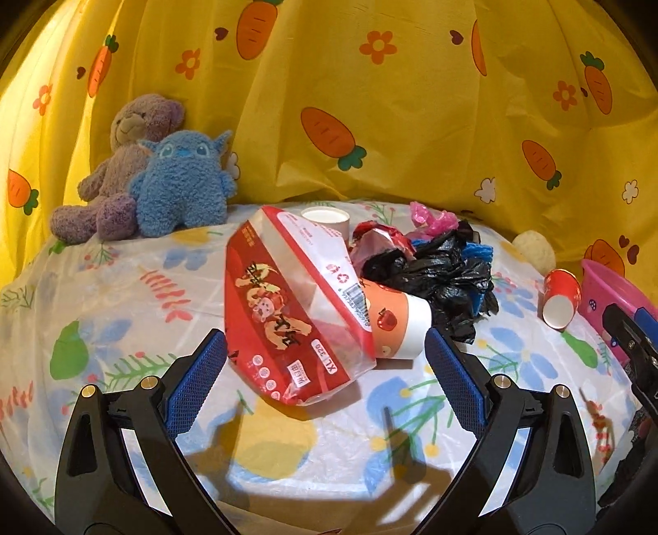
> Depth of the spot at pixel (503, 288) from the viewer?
approx. 309 mm
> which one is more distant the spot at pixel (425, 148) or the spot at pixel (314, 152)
the spot at pixel (314, 152)
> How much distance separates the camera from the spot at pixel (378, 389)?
approx. 172 mm
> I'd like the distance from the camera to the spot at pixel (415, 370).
approx. 189 mm
